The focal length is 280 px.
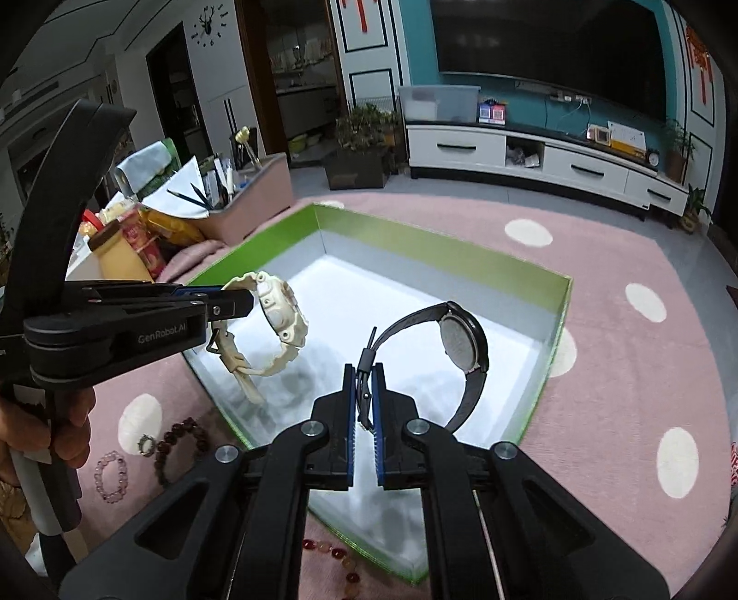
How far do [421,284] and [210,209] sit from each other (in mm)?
354

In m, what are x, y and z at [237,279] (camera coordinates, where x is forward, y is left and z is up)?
(0.168, 0.081, 0.012)

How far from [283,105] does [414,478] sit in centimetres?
329.6

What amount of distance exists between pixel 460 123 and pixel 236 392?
1719mm

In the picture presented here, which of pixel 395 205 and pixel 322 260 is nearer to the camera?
pixel 322 260

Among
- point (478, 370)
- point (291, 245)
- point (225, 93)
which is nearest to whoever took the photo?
point (478, 370)

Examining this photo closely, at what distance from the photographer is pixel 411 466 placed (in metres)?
0.063

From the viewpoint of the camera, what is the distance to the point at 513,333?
22.3 centimetres

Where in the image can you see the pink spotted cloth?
[622,369]

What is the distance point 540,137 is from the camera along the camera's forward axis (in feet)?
3.892

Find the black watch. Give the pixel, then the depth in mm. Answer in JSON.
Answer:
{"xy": [461, 341], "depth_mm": 128}

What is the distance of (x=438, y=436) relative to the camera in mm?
69

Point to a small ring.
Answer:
(146, 444)

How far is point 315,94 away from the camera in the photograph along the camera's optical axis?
281.6 cm

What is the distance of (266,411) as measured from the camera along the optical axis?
20.3 cm

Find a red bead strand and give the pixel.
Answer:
(335, 552)

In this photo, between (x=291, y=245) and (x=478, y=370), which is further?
(x=291, y=245)

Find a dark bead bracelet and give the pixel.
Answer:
(180,443)

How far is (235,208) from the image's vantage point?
15.81 inches

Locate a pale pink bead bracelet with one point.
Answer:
(110, 475)

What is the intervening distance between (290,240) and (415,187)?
150.3 cm

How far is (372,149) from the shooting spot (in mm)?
1627

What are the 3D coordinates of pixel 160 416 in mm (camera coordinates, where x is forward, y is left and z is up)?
(203, 196, -112)
